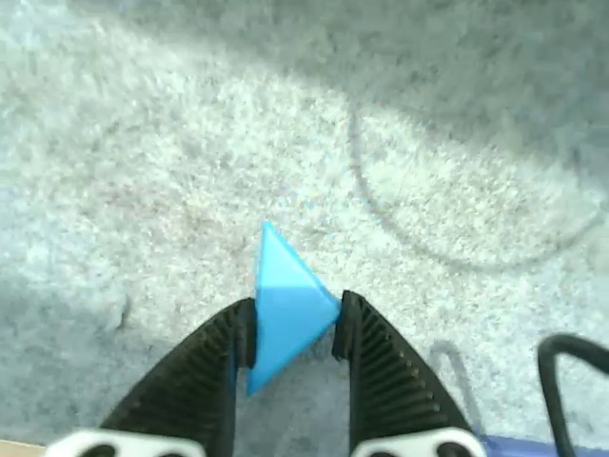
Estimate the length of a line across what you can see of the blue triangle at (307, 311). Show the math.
Physical size ≈ 2.4 cm
Edges: (255, 308), (338, 314)
Apparent size = √((338 - 255)² + (314 - 308)²) = 83 px
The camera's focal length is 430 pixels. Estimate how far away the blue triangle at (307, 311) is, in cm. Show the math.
Distance = focal length × physical size / apparent size = 430 × 2.4 / 83 = 12.4 cm
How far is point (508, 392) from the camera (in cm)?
15.1
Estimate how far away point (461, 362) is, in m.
0.149
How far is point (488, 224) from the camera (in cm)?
14.3
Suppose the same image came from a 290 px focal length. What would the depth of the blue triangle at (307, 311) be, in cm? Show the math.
Distance = focal length × physical size / apparent size = 290 × 2.4 / 83 = 8.4 cm
